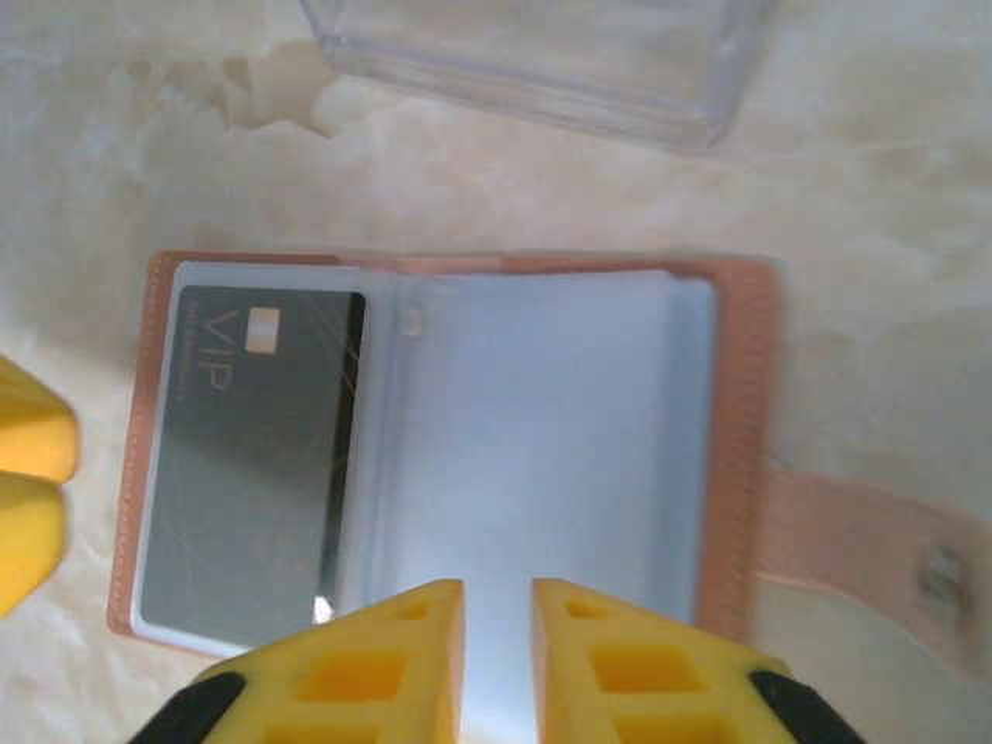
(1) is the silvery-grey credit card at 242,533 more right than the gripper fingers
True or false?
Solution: False.
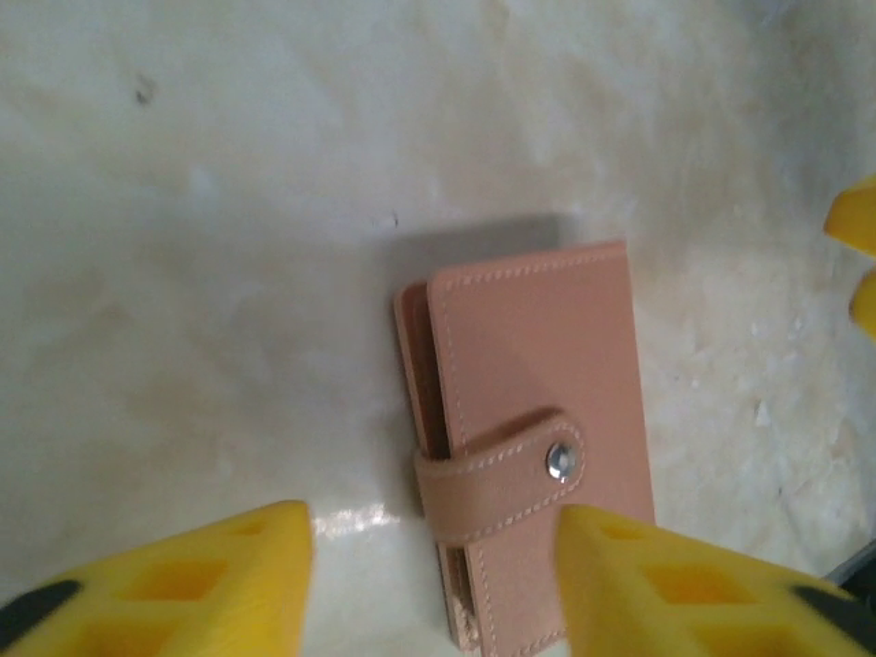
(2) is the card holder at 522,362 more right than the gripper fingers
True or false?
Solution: True.
